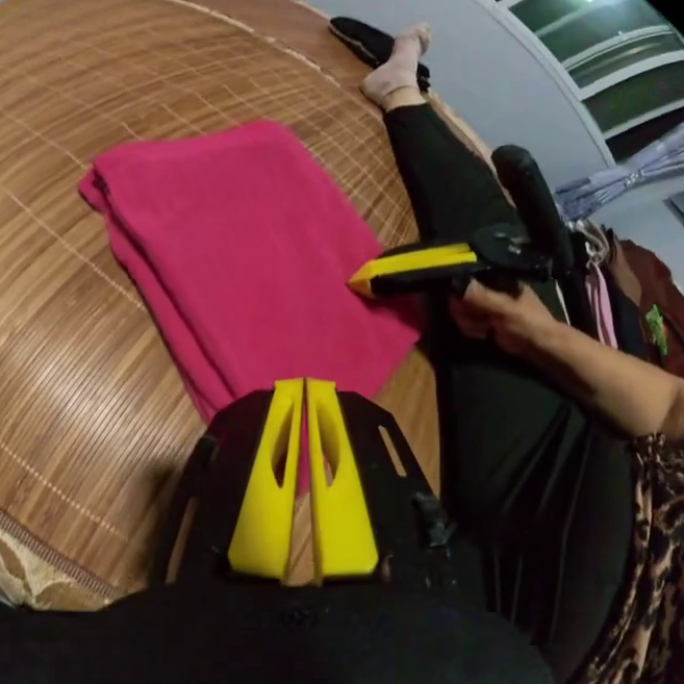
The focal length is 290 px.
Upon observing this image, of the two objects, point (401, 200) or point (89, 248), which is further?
point (401, 200)

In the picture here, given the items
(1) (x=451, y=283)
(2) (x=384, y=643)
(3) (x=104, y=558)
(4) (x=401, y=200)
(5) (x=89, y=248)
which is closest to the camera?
(2) (x=384, y=643)

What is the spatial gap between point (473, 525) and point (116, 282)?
1.609ft

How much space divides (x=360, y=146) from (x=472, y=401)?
0.485 meters

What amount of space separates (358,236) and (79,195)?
0.319 m

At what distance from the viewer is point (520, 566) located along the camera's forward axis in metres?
0.233

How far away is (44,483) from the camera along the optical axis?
0.120 m

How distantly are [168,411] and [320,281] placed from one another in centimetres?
20.3

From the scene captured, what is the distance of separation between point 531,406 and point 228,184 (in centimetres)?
45.5

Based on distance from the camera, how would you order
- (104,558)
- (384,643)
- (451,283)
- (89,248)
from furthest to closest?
(451,283)
(89,248)
(104,558)
(384,643)

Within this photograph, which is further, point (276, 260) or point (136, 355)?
point (276, 260)

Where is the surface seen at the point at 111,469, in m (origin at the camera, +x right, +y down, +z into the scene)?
(-0.169, 0.089, 0.158)

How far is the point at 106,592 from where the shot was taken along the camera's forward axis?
0.117 m

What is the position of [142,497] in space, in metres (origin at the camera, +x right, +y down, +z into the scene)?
(-0.149, 0.113, 0.165)

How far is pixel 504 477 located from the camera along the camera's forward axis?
32.8 centimetres

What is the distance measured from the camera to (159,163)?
0.755ft

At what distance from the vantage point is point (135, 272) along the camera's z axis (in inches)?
7.92

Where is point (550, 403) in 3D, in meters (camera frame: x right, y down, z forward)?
(0.293, 0.072, 0.351)

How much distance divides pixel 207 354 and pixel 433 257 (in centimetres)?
23.7

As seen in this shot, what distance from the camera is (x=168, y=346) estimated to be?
0.708ft

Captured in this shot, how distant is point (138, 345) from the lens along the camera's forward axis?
201 mm

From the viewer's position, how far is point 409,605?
4.3cm

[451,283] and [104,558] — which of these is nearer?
[104,558]
